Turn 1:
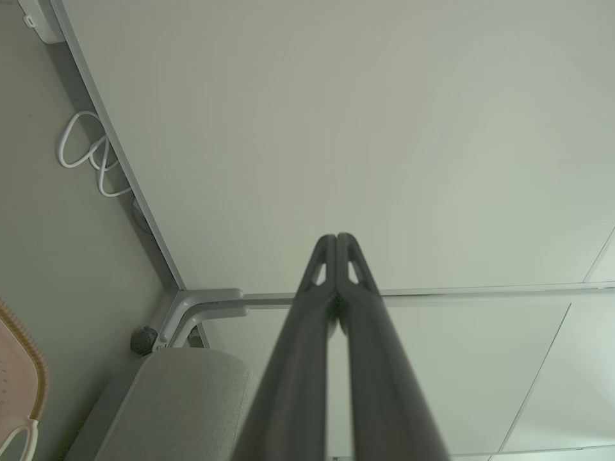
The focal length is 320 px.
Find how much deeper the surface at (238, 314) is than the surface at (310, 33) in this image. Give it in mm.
475 mm
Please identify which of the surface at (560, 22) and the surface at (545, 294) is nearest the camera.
the surface at (560, 22)
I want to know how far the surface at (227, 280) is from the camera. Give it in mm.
942 mm
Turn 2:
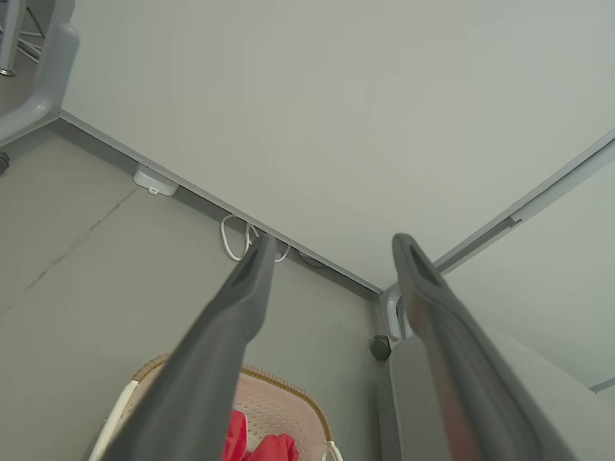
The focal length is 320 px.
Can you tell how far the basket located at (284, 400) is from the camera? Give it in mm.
495 mm
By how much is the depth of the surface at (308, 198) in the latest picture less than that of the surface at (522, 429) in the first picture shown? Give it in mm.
532 mm
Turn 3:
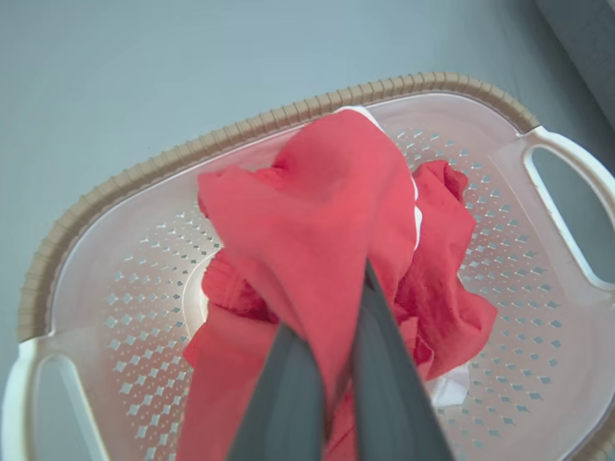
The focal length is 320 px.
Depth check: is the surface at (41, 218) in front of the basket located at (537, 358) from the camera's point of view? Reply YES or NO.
NO
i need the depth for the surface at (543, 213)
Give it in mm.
192 mm
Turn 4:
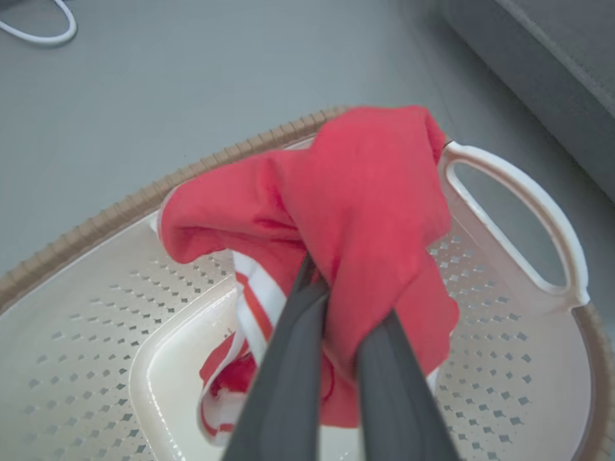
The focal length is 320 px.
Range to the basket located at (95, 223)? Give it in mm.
167 mm
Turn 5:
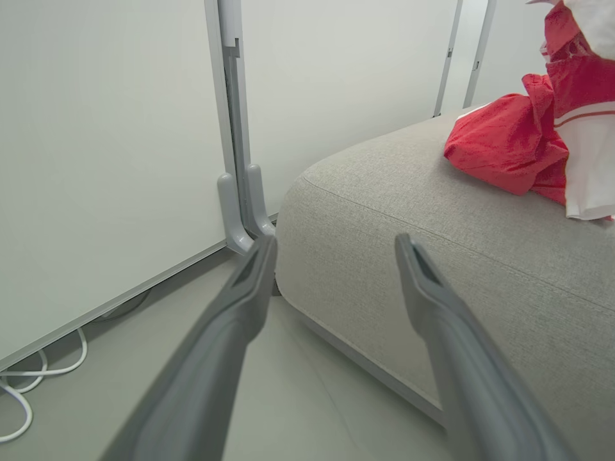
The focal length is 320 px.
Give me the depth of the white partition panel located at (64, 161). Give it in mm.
490 mm
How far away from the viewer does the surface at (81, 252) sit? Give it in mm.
558 mm
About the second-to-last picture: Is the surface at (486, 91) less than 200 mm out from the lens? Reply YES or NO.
NO
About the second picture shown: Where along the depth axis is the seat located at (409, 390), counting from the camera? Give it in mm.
624 mm
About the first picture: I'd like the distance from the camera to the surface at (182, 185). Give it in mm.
759 mm
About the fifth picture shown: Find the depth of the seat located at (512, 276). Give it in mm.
286 mm
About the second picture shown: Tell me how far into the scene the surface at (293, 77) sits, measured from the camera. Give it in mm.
602 mm
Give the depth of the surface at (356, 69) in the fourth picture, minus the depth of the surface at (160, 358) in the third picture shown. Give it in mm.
166 mm
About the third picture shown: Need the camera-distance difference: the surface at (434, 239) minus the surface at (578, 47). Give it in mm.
-107 mm
